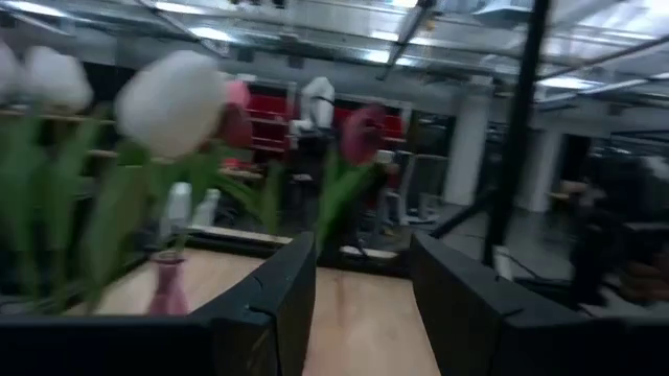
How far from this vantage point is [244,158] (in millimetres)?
3047

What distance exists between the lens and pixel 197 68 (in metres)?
0.14

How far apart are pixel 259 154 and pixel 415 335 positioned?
140.85 inches

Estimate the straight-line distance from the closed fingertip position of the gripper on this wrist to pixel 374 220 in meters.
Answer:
3.12

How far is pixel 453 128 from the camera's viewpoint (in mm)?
4932

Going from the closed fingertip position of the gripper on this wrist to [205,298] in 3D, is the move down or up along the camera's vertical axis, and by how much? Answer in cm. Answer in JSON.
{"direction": "down", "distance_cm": 16.2}

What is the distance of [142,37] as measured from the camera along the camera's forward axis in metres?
4.74

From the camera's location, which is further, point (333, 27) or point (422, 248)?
point (333, 27)

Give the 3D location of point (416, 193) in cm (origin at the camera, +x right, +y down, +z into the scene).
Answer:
(73.1, 2.6, 310.6)

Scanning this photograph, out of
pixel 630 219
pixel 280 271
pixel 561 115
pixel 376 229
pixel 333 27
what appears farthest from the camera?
pixel 561 115

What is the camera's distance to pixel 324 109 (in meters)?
2.53

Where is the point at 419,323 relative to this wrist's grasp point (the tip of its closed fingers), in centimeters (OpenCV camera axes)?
(13.3, 21.0, 47.4)

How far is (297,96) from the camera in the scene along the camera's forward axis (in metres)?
4.09

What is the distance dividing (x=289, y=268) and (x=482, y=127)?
17.636ft

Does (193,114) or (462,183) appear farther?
(462,183)

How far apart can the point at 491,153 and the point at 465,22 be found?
1904 mm

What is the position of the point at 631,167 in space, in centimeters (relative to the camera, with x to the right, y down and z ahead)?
(54.7, -4.3, 62.0)

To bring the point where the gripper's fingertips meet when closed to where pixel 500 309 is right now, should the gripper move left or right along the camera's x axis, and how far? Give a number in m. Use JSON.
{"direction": "right", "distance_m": 0.019}

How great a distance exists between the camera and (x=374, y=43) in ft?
14.81

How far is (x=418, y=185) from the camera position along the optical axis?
3099 mm

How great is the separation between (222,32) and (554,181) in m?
5.27

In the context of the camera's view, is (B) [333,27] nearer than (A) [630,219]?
No

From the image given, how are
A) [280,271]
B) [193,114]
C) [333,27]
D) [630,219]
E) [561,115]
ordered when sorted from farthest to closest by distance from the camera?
[561,115]
[333,27]
[630,219]
[193,114]
[280,271]

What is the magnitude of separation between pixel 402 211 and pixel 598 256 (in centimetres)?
237.4

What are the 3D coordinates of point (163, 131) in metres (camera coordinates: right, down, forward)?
(-0.069, -0.024, 0.135)

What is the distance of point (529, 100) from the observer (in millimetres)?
694

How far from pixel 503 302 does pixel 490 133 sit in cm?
541.3
